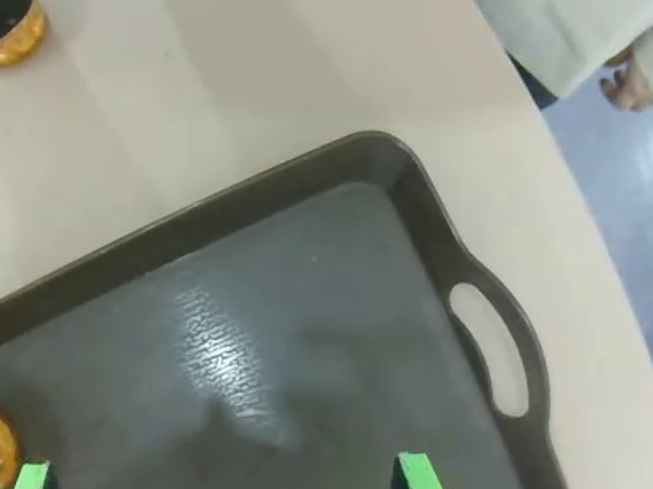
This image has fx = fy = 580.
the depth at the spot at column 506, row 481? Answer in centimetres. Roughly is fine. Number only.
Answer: 29
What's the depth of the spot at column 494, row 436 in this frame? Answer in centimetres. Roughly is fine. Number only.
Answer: 30
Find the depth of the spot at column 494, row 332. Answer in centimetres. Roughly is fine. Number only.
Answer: 31
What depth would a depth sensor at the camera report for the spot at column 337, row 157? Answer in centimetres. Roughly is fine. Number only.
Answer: 32
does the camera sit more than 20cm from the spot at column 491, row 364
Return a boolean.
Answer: true
